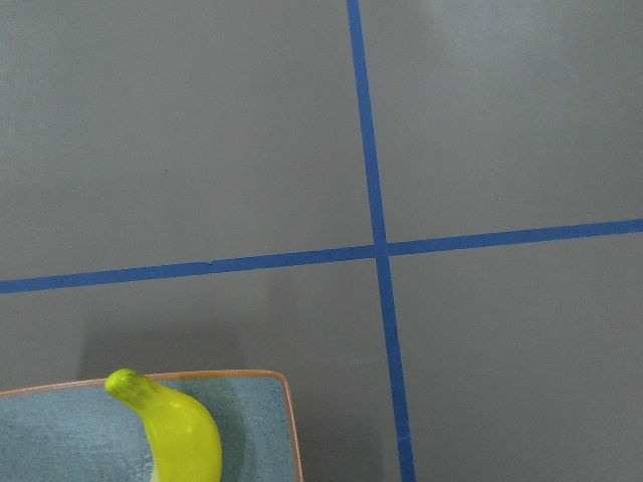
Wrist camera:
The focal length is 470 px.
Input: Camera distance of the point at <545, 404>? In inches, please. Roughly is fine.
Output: 13
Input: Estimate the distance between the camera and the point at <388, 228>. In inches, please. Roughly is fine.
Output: 14
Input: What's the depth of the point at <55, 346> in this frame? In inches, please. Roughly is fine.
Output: 14
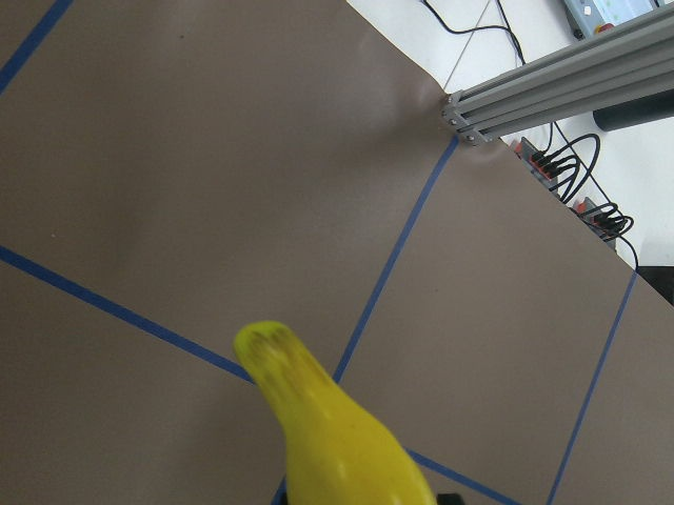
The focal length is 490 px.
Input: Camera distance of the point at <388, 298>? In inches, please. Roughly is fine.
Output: 22
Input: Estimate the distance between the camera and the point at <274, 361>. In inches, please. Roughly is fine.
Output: 9
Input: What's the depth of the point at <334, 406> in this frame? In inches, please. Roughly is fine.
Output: 8
